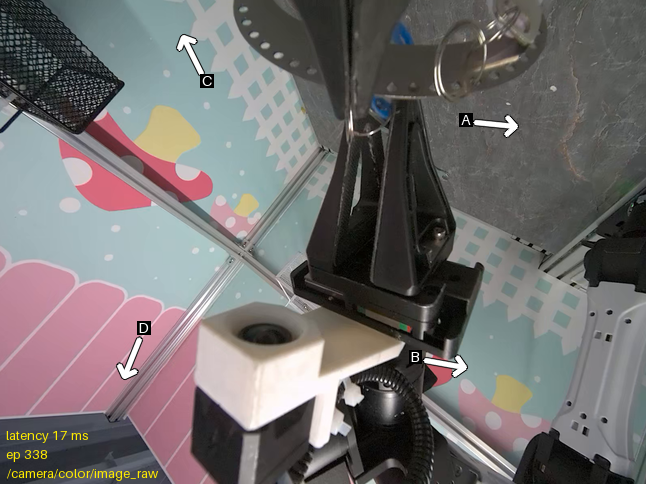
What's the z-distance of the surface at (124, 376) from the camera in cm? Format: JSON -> {"result_cm": 78.7}
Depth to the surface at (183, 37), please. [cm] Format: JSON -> {"result_cm": 55.0}
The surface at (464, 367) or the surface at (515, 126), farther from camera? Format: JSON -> {"result": "surface at (464, 367)"}
